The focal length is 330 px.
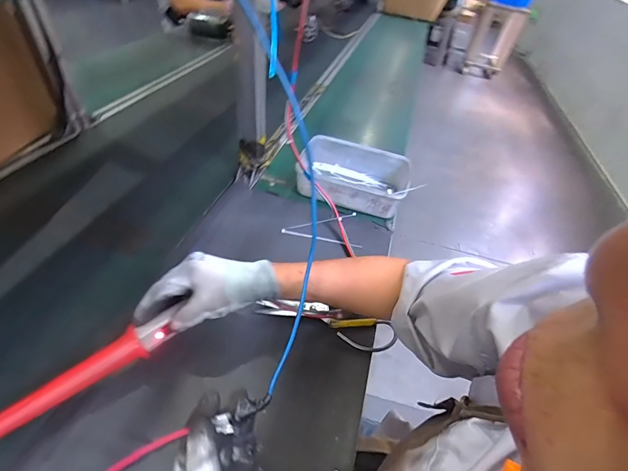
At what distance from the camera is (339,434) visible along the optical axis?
38.2cm

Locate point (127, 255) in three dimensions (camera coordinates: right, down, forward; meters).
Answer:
(-0.300, 0.032, 0.535)

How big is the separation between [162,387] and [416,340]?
0.306 m

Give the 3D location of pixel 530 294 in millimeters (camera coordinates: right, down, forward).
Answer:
(146, 40, 224)

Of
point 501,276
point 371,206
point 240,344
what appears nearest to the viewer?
point 501,276

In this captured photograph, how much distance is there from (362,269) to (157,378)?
284 millimetres

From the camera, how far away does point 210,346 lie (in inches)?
17.15

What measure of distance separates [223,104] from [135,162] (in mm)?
405

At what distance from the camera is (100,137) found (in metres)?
0.809

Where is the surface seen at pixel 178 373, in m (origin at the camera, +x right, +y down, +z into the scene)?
(-0.168, 0.172, 0.412)

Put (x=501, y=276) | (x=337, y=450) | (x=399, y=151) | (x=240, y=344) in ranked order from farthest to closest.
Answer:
1. (x=399, y=151)
2. (x=240, y=344)
3. (x=337, y=450)
4. (x=501, y=276)

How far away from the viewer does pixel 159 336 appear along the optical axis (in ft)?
1.233

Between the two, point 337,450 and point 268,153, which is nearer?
point 337,450

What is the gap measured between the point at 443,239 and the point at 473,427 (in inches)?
63.56

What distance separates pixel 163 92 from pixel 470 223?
5.251ft

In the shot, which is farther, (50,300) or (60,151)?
(60,151)

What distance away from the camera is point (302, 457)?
1.194ft

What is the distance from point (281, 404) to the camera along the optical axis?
0.394m

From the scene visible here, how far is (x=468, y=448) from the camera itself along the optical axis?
8.59 inches

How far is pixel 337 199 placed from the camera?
2.146ft

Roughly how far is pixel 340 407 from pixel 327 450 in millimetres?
49

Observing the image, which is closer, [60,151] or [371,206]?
[371,206]

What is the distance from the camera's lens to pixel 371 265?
1.346ft
